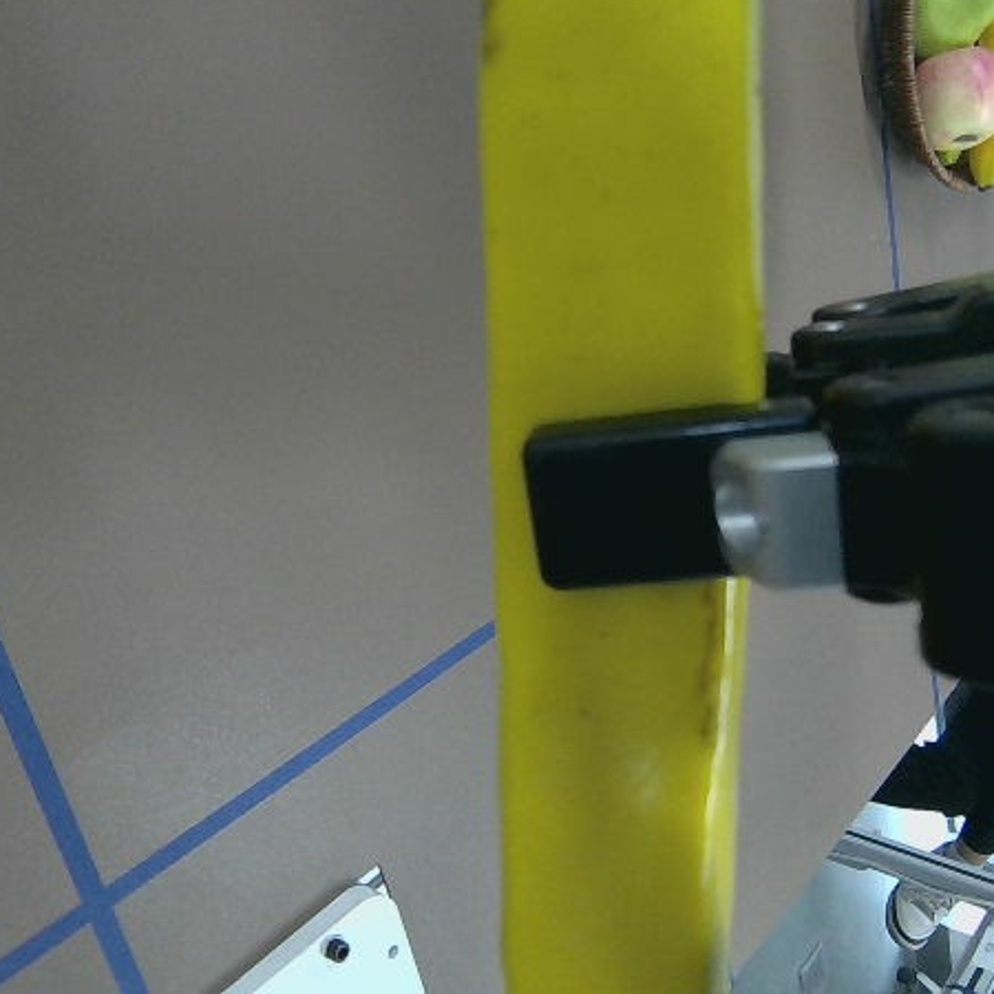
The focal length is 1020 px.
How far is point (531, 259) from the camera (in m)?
0.13
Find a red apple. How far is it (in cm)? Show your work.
Position in the image: (961, 87)
Edges: (963, 49), (963, 149)
Size in pixels = 149 - 49 = 100 px
Physical size ≈ 8.0 cm
Depth = focal length * physical size / size in pixels = 1020 * 8.0 / 100 = 81.6 cm
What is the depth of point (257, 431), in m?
0.47
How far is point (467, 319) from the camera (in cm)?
55.5
